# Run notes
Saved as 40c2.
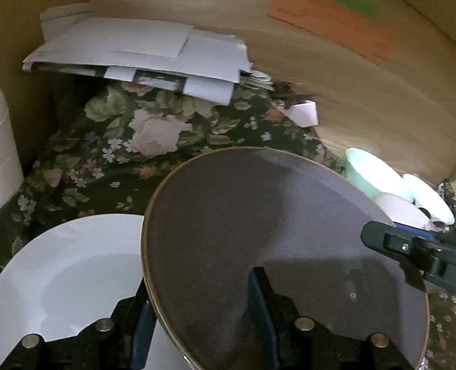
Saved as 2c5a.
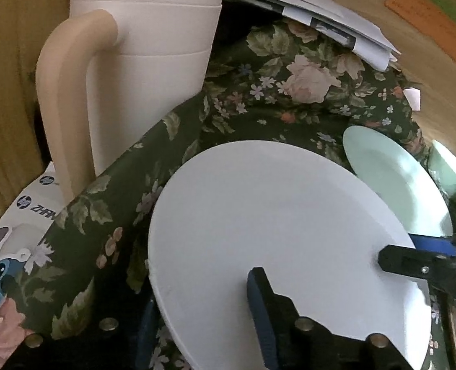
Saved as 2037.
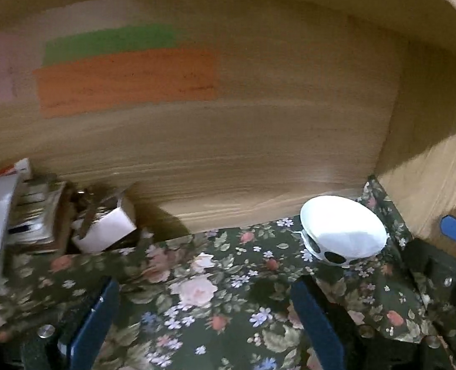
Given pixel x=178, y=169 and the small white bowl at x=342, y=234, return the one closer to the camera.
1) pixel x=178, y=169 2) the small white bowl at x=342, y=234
1
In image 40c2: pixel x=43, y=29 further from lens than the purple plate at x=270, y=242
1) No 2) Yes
2
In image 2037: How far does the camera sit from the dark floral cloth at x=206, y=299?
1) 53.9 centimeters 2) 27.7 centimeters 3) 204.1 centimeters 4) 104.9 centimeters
2
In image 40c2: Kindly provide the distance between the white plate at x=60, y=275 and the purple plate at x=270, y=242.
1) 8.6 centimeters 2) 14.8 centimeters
2
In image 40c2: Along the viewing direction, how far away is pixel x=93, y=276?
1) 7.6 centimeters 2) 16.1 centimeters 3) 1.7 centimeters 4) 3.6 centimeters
2
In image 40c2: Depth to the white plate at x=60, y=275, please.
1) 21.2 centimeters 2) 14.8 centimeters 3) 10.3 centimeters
2
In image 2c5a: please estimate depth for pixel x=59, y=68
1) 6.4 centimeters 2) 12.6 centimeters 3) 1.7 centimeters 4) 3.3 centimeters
1
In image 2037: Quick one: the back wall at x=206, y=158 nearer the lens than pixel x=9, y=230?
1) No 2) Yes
1
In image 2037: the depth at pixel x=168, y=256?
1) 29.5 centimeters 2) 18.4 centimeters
1
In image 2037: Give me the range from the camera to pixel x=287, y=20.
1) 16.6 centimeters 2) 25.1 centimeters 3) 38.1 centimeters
2
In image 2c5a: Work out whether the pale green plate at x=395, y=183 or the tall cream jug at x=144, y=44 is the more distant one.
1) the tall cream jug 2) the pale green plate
2
